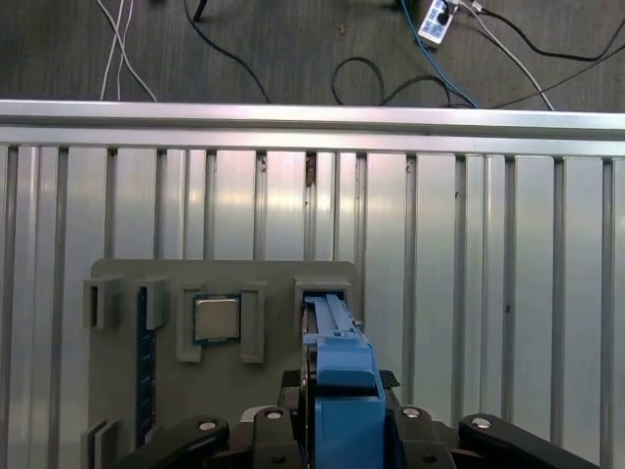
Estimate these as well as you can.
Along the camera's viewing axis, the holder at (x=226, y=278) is 29.6 centimetres out.
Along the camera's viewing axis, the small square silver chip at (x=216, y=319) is 28.7 centimetres out.
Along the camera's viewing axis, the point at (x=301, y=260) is 30.5 centimetres out.
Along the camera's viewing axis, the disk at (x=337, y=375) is 11.9 centimetres out.
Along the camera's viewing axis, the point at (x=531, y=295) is 30.7 centimetres out.
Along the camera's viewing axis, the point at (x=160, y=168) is 31.3 centimetres out.
